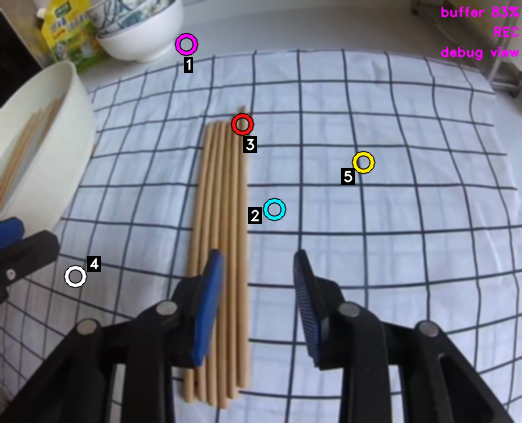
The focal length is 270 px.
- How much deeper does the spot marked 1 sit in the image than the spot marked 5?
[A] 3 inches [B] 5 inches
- [B]
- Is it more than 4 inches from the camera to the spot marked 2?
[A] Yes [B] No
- [A]
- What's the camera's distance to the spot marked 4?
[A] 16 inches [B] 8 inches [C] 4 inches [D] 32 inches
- [B]
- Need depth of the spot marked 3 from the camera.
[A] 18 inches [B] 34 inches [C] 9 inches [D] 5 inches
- [C]
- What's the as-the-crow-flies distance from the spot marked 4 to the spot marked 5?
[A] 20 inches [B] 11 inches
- [B]
